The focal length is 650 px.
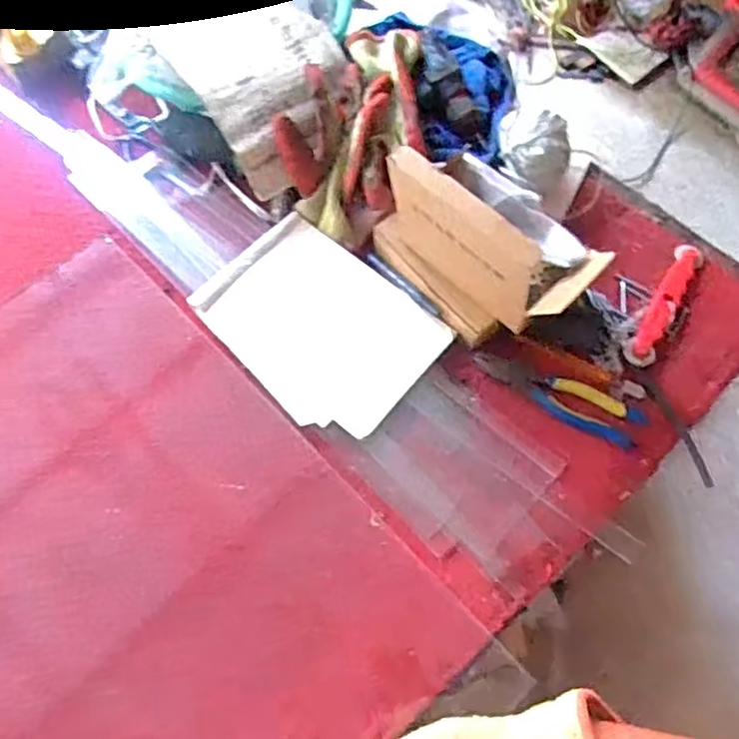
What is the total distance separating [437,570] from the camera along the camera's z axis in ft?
2.150

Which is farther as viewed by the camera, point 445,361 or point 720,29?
point 720,29

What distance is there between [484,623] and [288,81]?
0.653 m

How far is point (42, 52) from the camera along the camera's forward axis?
0.952 metres

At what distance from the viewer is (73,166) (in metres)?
0.897

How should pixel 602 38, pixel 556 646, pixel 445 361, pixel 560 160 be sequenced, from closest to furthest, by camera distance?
pixel 445 361 < pixel 560 160 < pixel 556 646 < pixel 602 38

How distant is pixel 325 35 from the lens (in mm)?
817

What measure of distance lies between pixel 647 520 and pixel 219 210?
1151mm

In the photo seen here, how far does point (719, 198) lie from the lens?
77.81 inches

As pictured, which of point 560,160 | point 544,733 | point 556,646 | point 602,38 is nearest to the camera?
point 544,733

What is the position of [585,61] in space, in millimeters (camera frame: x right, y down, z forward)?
(729, -1039, 2174)

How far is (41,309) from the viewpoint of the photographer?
815mm

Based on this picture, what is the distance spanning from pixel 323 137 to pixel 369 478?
413mm

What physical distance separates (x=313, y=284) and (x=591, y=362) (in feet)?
1.112

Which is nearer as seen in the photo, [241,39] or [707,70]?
[241,39]

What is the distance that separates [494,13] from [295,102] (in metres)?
1.934

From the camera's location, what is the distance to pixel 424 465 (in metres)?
0.696

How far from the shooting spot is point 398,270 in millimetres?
789

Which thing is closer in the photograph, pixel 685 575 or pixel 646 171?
pixel 685 575

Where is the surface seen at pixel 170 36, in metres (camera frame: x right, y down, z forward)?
(-0.248, -0.415, 0.804)

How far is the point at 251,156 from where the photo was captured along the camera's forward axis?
2.546ft

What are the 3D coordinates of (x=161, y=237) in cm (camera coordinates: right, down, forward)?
(-26.9, -17.1, 83.4)

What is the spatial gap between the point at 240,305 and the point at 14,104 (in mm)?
514
